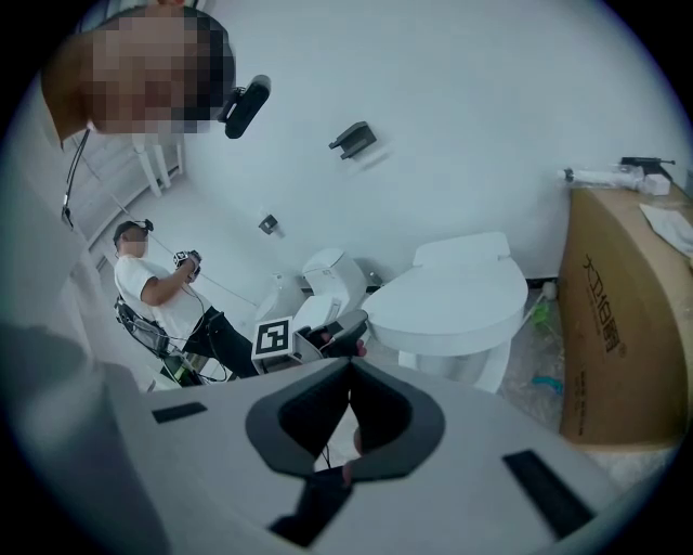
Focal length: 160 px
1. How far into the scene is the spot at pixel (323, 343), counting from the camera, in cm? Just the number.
23.7
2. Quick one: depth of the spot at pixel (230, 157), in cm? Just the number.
96.1
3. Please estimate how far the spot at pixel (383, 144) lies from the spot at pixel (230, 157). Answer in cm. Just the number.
125.8
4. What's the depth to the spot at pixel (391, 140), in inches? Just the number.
21.7
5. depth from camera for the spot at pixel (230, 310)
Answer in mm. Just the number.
2041
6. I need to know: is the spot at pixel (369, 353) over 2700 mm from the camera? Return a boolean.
False
